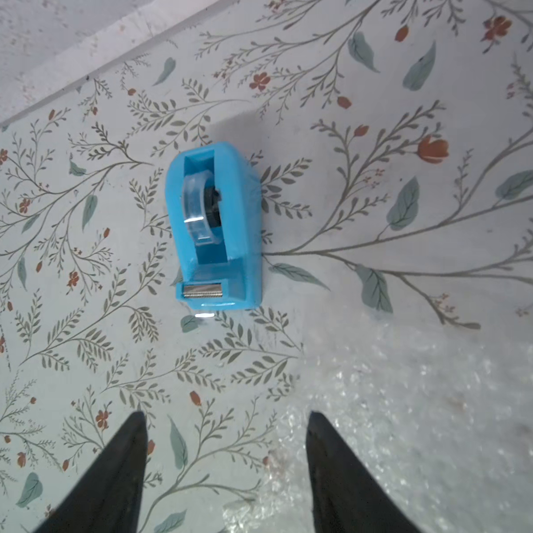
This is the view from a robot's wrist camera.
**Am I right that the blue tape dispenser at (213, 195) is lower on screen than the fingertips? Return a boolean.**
False.

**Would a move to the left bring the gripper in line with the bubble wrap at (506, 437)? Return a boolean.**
False

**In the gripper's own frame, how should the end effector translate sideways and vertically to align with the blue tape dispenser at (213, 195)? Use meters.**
Go 0.009 m left and 0.040 m up.

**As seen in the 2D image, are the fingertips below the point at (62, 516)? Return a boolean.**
False.

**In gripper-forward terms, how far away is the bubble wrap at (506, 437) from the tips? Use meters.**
The bubble wrap at (506, 437): 0.034 m.

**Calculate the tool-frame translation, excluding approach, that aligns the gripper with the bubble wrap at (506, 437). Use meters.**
Go 0.138 m right and 0.051 m down.

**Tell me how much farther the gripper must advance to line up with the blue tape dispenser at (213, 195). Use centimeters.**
Approximately 11.7 cm.

